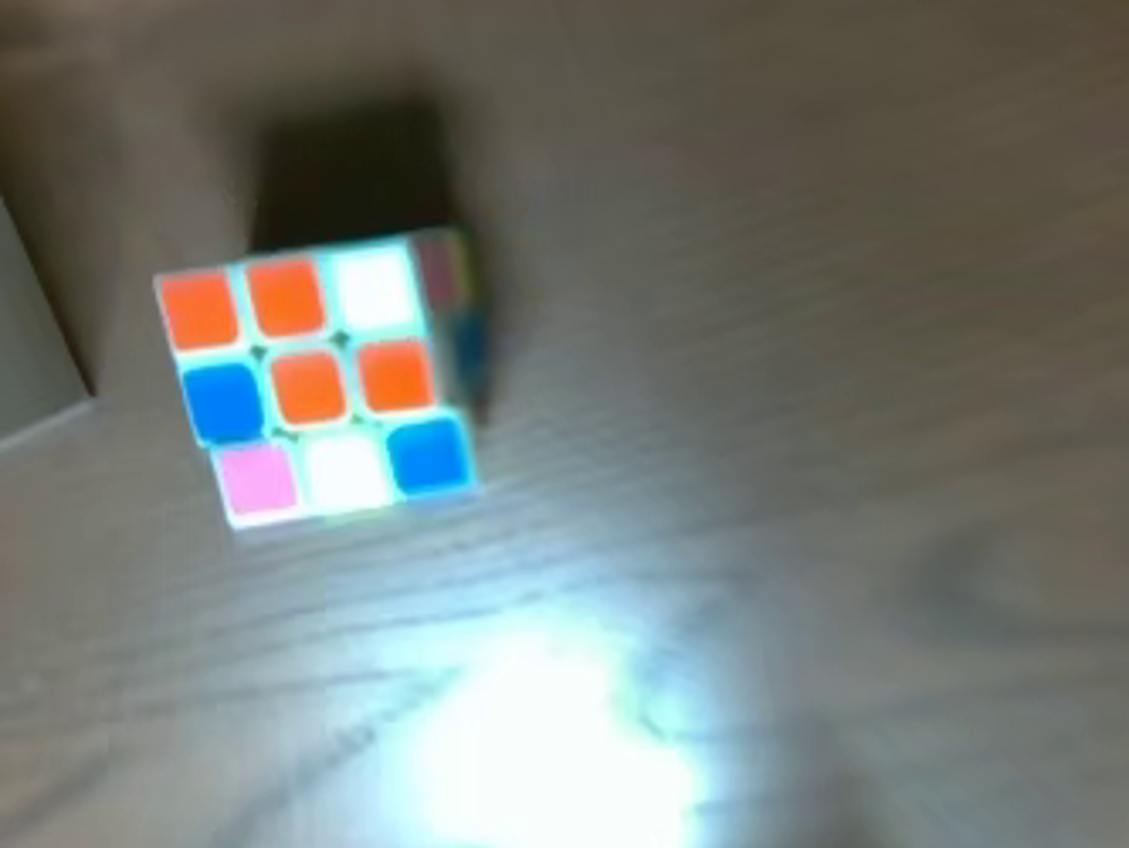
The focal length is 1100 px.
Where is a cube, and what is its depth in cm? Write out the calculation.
Location: (323, 337)
Edge pixels: (307, 254), (353, 511)
Size in pixels = sqrt((353 - 307)^2 + (511 - 254)^2) = 261 px
Real size ≈ 5.5 cm
Distance = focal length * real size / size in pixels = 1100 * 5.5 / 261 = 23.2 cm
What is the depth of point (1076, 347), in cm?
28.9
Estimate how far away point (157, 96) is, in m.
0.27
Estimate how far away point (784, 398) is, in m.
0.29
